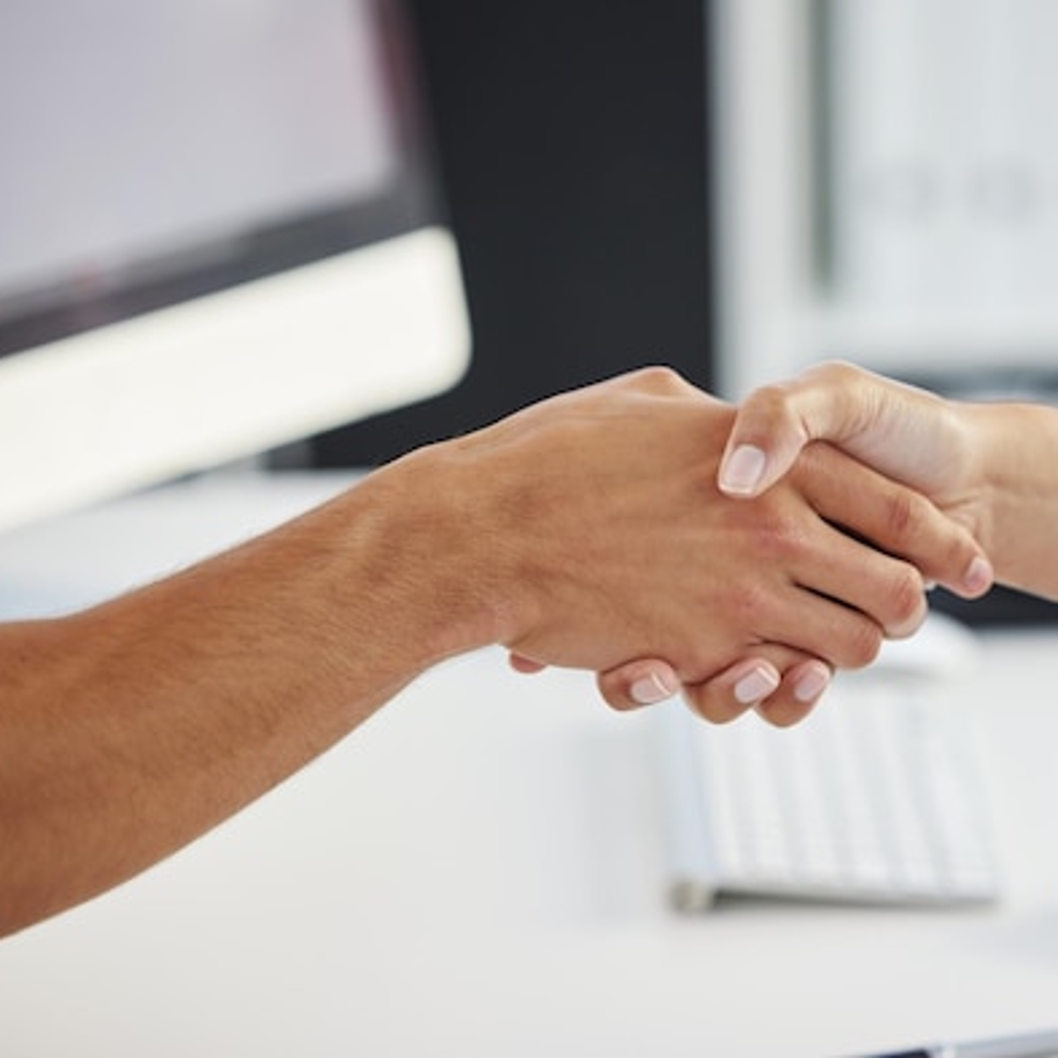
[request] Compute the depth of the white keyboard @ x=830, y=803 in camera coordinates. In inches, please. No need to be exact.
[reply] 45 in, roughly.
